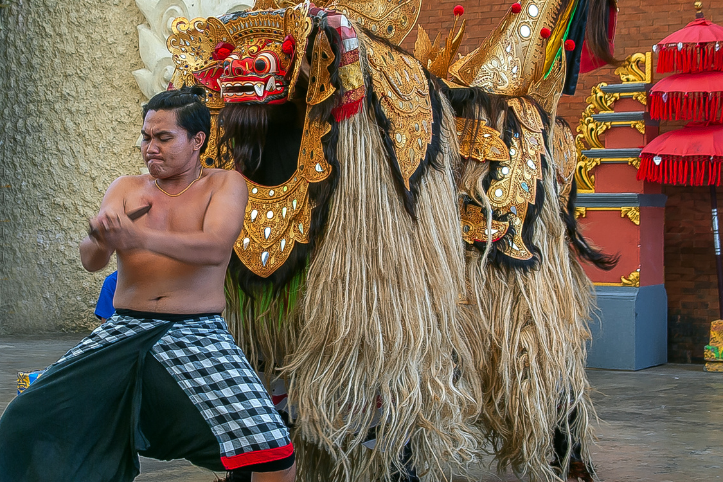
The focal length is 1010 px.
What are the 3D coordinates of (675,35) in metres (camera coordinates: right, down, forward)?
(2.05, -1.35, 6.78)

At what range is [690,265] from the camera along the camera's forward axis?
7.42 meters

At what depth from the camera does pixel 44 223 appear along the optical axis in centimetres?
900

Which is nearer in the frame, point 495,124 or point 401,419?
point 401,419

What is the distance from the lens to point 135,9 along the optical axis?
28.9 feet

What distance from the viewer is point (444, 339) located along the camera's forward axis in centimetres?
306

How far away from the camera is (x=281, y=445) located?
263 cm

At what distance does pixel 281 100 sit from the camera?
2.99m

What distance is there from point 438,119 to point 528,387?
3.10 feet

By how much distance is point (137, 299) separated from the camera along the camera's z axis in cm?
273

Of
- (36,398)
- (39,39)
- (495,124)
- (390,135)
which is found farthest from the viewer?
(39,39)

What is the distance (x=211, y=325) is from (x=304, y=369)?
325mm

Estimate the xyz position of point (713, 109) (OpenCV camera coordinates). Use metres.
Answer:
(2.27, -0.85, 6.68)

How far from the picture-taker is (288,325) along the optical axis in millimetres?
3015

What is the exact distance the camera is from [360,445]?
299 cm

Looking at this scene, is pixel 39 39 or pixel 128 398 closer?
pixel 128 398

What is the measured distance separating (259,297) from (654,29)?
526cm

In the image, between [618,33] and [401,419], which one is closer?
[401,419]

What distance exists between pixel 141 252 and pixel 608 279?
5019 mm

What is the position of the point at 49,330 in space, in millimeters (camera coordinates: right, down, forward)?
(-2819, 804, 8995)

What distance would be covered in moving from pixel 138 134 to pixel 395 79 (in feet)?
20.0

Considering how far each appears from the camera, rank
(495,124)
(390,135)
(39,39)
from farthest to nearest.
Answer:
1. (39,39)
2. (495,124)
3. (390,135)

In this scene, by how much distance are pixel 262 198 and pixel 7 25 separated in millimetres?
6959
